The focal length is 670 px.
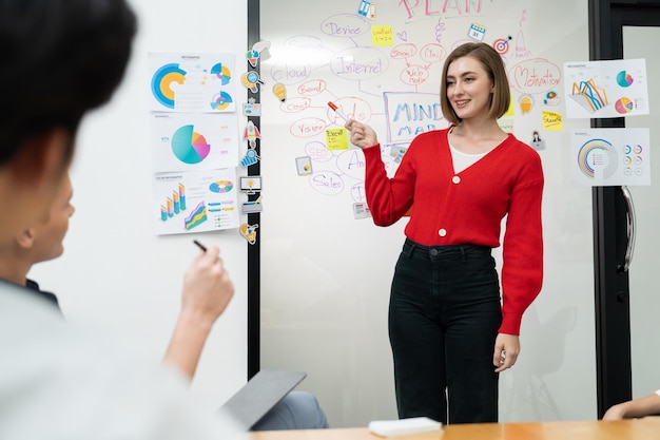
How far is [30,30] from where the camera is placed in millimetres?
340

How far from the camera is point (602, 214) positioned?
273cm

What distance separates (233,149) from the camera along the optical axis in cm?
247

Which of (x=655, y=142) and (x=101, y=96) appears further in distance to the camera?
(x=655, y=142)

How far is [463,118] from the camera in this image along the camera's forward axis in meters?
2.12

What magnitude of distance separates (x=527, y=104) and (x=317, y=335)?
1.24 m

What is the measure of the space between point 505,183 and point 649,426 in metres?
0.98

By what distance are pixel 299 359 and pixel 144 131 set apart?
1038 mm

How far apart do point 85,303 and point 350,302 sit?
3.20ft

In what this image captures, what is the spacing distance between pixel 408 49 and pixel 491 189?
897 mm

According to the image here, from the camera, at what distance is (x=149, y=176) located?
245 cm

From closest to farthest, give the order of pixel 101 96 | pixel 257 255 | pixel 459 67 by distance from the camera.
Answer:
1. pixel 101 96
2. pixel 459 67
3. pixel 257 255

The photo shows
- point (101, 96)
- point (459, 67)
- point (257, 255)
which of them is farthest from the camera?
point (257, 255)

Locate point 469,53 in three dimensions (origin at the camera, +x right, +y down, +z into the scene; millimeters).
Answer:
(437, -521, 2092)

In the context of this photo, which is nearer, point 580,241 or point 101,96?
point 101,96

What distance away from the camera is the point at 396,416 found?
259 centimetres

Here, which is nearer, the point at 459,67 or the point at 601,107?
the point at 459,67

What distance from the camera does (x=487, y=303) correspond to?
6.40ft

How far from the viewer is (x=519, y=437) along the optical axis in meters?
1.04

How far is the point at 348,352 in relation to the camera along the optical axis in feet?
8.52

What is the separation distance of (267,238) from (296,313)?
311 mm

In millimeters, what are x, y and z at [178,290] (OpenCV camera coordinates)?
(-551, 257, 2438)

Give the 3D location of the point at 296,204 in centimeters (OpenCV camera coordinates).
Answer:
(-13, -6, 256)
